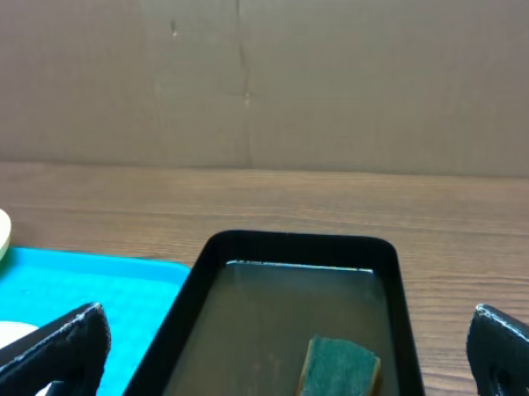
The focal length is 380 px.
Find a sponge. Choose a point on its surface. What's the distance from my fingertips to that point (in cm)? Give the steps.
Where the fingertips would meet: pixel (285, 324), depth ~ 9.5 cm
Sponge: pixel (342, 365), depth ~ 25.3 cm
Forward = object depth - fingertip depth = 25.3 - 9.5 = 15.8 cm
Right of the fingertips ~ 3.8 cm
Down from the fingertips ~ 8.7 cm
Distance = sqrt(forward**2 + right**2 + down**2) = sqrt(15.8**2 + 3.8**2 + 8.7**2) = 18.4 cm
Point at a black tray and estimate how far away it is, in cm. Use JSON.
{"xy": [280, 287], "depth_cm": 36.7}
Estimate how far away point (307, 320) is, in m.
0.33
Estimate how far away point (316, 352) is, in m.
0.26
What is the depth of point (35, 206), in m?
0.54
